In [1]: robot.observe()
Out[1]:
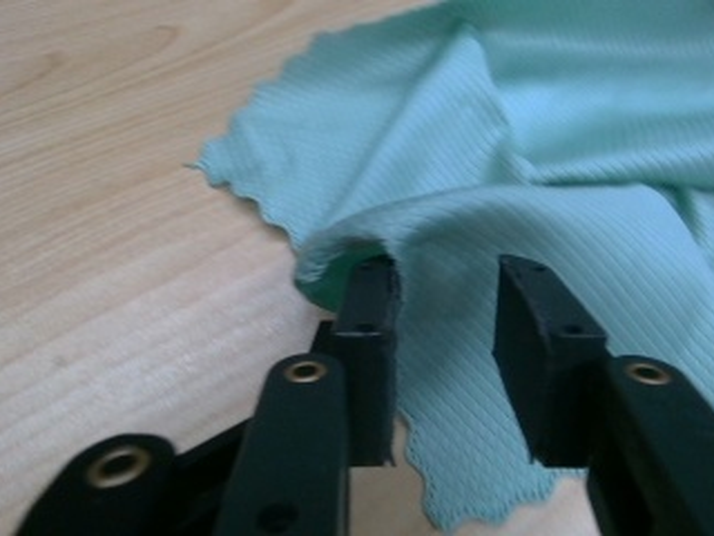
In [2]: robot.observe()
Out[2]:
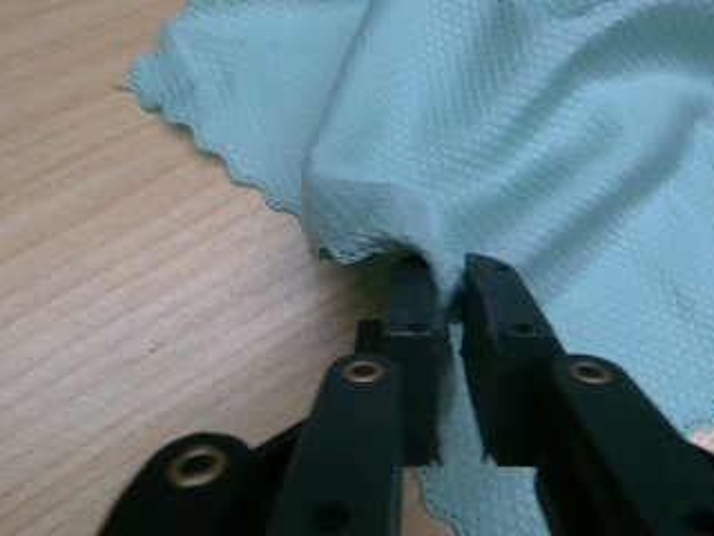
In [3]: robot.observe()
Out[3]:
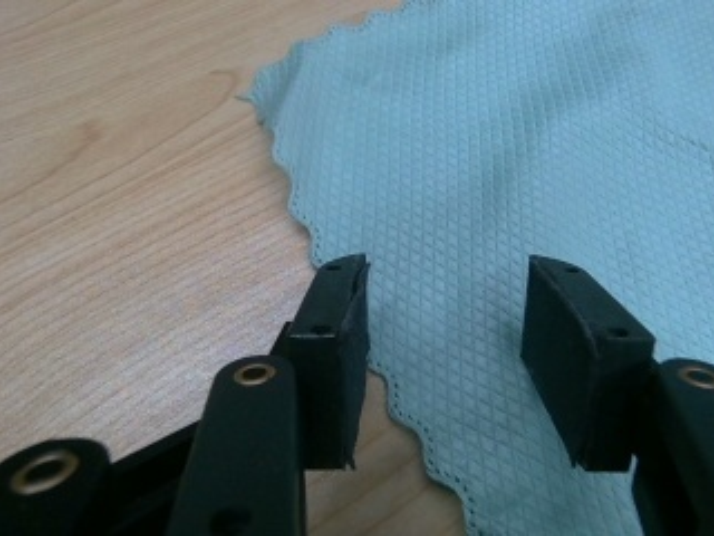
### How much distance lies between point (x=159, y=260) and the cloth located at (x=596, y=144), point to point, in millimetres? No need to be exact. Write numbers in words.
One hundred nineteen millimetres.

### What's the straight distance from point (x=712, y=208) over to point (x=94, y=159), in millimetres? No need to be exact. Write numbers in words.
One hundred sixty-three millimetres.

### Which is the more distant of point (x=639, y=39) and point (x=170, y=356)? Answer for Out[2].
Point (x=639, y=39).

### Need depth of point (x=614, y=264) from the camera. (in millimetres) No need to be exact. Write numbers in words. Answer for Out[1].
One hundred eight millimetres.

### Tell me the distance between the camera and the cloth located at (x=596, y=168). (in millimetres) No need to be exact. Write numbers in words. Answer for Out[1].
One hundred sixty millimetres.

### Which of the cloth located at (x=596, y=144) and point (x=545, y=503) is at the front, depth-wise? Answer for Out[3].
Point (x=545, y=503).

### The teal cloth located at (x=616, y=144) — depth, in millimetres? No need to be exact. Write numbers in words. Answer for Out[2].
One hundred forty millimetres.

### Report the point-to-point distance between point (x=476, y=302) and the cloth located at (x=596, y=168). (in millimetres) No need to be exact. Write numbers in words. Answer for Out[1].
Eighty-three millimetres.

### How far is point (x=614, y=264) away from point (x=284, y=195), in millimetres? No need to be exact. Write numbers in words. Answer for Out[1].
One hundred one millimetres.

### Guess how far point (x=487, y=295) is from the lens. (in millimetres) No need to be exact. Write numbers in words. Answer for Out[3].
Ninety-seven millimetres.

